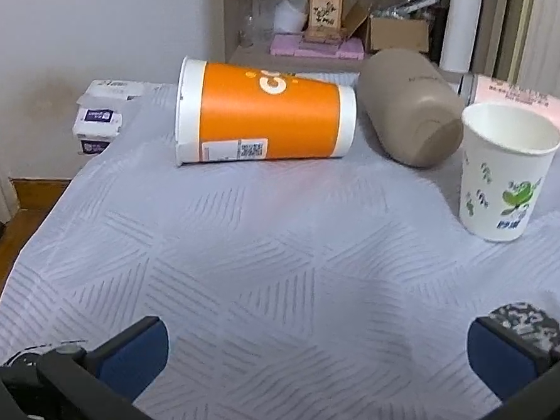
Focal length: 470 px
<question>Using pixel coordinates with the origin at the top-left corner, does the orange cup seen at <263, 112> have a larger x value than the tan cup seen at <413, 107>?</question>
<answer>no</answer>
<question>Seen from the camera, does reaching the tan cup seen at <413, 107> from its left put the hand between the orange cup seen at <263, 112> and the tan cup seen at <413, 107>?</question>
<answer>yes</answer>
